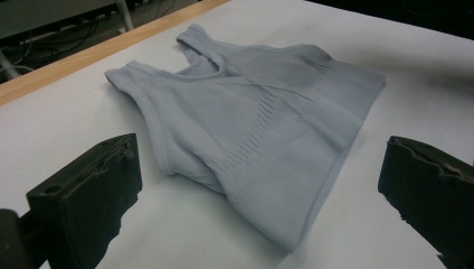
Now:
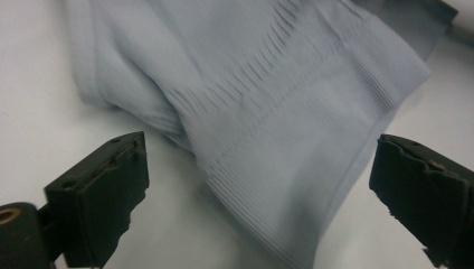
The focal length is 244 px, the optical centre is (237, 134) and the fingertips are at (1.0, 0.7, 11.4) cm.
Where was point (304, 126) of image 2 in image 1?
[286, 169]
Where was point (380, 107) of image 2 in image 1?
[335, 150]
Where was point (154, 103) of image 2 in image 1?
[200, 169]
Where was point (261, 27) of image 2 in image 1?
[252, 116]
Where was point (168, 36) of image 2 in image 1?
[201, 131]
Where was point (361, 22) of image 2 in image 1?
[311, 102]
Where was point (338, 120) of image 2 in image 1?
[307, 162]
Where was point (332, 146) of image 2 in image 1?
[306, 178]
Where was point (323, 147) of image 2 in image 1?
[300, 179]
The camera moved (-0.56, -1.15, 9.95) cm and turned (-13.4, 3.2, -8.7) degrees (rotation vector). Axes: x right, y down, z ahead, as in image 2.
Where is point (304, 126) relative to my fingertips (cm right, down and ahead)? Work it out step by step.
In image 1: (286, 169)
Lens distortion: small
Without the rotation = (286, 169) rotated by (13.4, -3.2, 8.7) degrees = (270, 118)
Parallax in x = 270 − 304 = -34 px
Pixels from centre = 270 − 237 = 33 px
Depth = (focal length × move right − pixels from centre × move ahead) / parallax = (244 × (-0.56) − 33 × 9.95) / (-34) = (-136.64 − 328.35) / (-34) = -464.99 / (-34) = 13.7 cm
Right of the camera = (x − centre x) × depth / focal length = (304 − 237) × 13.7 / 244 = 3.8 cm
Down from the camera = (y − centre y) × depth / focal length = (126 − 134) × 13.7 / 244 = -0.4 cm
Offset = (right, down, depth) − fingertips = (3.8, -0.4, 13.7) − (1.0, 0.7, 11.4) = (2.8, -1.1, 2.3) cm
Is that point where the fingertips would close? no
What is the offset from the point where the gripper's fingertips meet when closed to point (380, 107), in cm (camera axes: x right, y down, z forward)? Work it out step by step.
In image 1: (335, 150)
Lens distortion: small
Without the rotation = (335, 150) rotated by (13.4, -3.2, 8.7) degrees = (321, 107)
Parallax in x = 321 − 380 = -59 px
Pixels from centre = 321 − 237 = 84 px
Depth = (focal length × move right − pixels from centre × move ahead) / parallax = (244 × (-0.56) − 84 × 9.95) / (-59) = (-136.64 − 835.8) / (-59) = -972.44 / (-59) = 16.5 cm
Right of the camera = (x − centre x) × depth / focal length = (380 − 237) × 16.5 / 244 = 9.7 cm
Down from the camera = (y − centre y) × depth / focal length = (107 − 134) × 16.5 / 244 = -1.8 cm
Offset = (right, down, depth) − fingertips = (9.7, -1.8, 16.5) − (1.0, 0.7, 11.4) = (8.7, -2.5, 5.1) cm
Is that point where the fingertips would close? no
